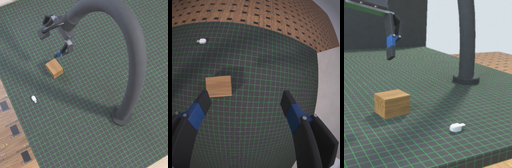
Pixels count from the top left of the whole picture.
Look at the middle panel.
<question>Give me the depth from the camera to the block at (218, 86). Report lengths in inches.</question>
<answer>~7.4 in</answer>
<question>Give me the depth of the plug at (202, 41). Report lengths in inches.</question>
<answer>~7.8 in</answer>
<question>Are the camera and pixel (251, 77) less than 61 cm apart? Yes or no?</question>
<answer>yes</answer>
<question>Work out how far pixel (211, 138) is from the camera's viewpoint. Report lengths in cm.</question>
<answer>~21.9 cm</answer>
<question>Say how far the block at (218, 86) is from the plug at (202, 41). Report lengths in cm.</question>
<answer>~16.3 cm</answer>
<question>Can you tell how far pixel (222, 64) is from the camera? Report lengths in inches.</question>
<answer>~9.1 in</answer>
